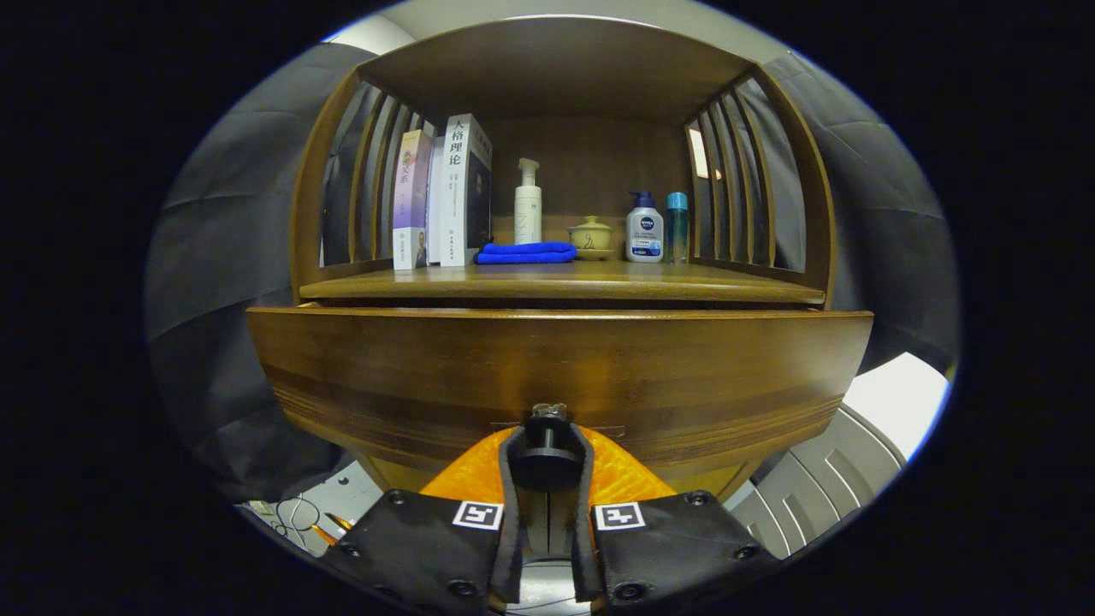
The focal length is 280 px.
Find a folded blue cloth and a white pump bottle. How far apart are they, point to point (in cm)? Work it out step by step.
Folded blue cloth: at (526, 250), depth ≈ 37.2 cm
White pump bottle: at (528, 205), depth ≈ 40.5 cm
Difference in the image plane ≈ 9.6 cm
Depth difference = 40.5 - 37.2 = 3.3 cm
Total distance = sqrt(difference in the image plane^2 + depth difference^2) = sqrt(9.6^2 + 3.3^2) = 10.2 cm
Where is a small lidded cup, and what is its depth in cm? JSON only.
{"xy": [590, 238], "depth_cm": 42.5}
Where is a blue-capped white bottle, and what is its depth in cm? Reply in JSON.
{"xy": [644, 229], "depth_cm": 41.9}
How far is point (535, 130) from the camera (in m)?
0.458
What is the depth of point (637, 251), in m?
0.432
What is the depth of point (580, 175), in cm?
48.7
